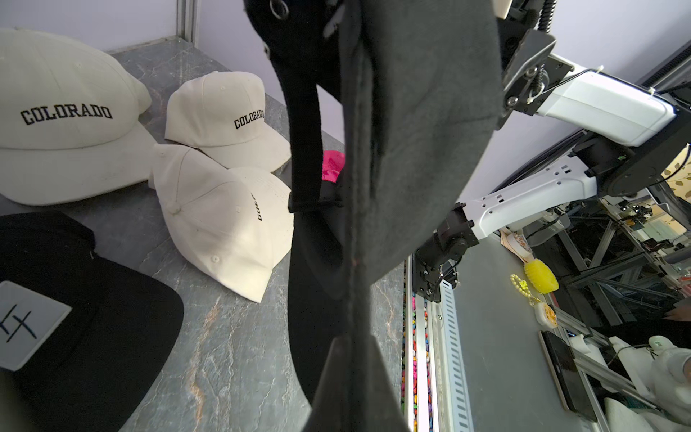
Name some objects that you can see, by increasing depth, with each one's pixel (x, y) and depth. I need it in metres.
1. black cap: [122, 324], 0.247 m
2. white baseball cap: [235, 225], 0.317 m
3. white baseball cap: [221, 115], 0.445 m
4. black smartphone: [572, 390], 0.549 m
5. yellow bead chain: [521, 285], 0.737 m
6. yellow object: [542, 278], 0.759 m

